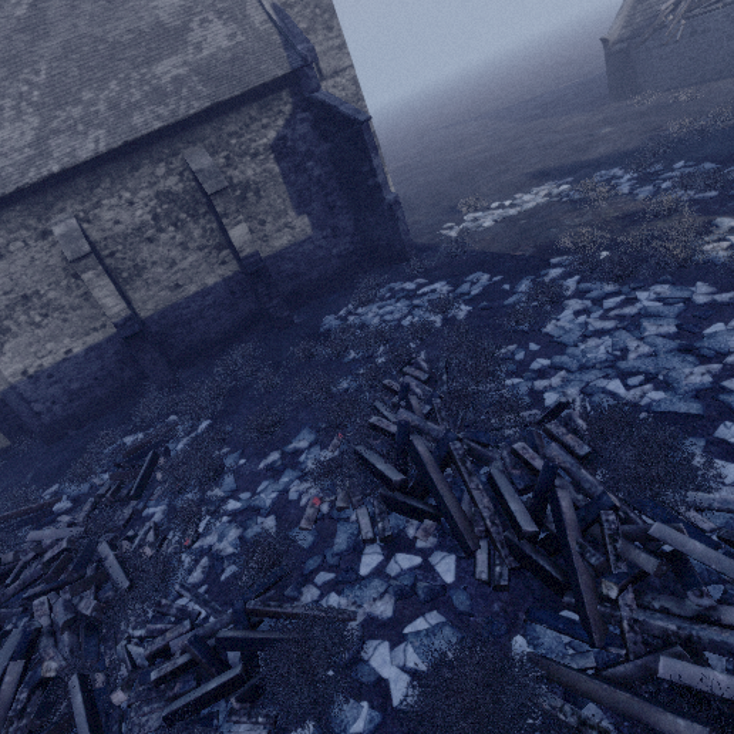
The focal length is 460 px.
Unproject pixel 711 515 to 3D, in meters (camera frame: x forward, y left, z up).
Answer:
(5.26, -3.78, -1.64)

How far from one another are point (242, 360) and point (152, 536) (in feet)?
22.0

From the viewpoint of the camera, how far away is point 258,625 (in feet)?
19.7

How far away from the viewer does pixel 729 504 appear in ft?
17.2

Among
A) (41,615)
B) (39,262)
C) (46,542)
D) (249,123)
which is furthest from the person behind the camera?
(249,123)

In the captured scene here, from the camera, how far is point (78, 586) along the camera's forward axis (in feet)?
23.4

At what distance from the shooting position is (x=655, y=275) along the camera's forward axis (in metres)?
9.91

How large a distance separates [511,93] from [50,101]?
51099mm

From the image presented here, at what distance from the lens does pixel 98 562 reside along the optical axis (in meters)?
8.11

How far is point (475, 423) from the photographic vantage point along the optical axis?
7974mm

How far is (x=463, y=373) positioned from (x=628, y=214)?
8.03 meters

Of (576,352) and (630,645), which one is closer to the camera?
(630,645)

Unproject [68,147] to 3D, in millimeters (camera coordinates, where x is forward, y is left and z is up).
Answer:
(12157, 8304, 6110)

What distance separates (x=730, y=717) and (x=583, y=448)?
121 inches

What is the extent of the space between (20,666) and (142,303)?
10.6 m

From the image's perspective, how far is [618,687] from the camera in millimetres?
4035

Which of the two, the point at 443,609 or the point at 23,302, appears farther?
the point at 23,302

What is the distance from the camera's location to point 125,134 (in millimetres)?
12431

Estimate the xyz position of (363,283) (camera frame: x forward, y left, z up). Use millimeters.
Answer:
(15297, 165, 2800)

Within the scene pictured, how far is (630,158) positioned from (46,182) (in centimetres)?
1916

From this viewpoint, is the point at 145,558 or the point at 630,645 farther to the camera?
the point at 145,558

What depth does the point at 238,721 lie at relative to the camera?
16.7ft

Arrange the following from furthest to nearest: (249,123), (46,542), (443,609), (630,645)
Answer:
(249,123) > (46,542) > (443,609) > (630,645)
